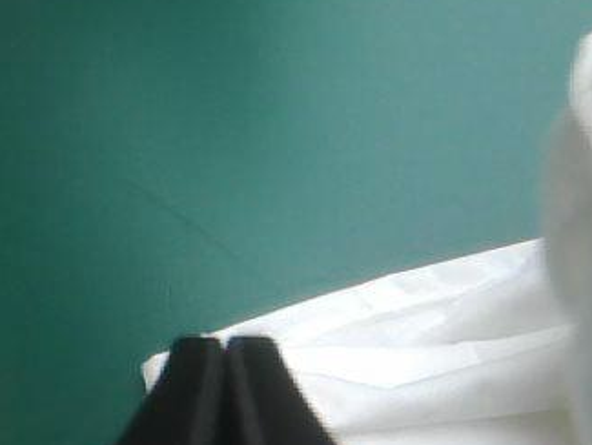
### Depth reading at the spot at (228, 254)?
Depth: 45.1 cm.

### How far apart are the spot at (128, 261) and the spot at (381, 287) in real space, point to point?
12.6 cm or so.

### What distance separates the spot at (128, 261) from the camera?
Roughly 45.2 cm.

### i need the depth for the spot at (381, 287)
It's roughly 44.1 cm from the lens.

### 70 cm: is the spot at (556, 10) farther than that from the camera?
No

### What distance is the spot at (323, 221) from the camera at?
Depth: 45.7 cm.

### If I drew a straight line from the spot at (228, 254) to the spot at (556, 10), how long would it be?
22.6 cm

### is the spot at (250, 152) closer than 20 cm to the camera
No

